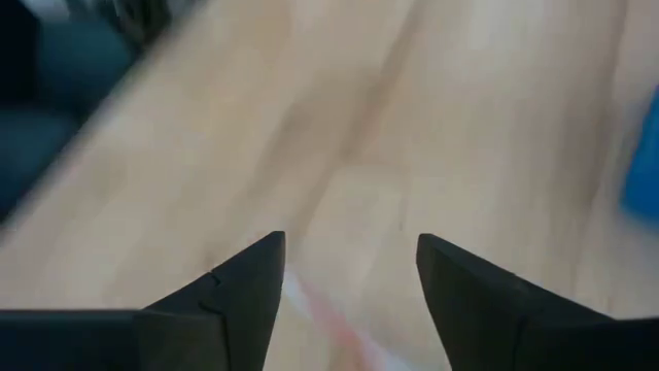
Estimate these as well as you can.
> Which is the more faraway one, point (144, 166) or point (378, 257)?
Point (144, 166).
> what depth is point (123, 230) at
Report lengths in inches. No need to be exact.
8 in.
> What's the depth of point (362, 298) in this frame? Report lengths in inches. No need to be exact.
7 in.
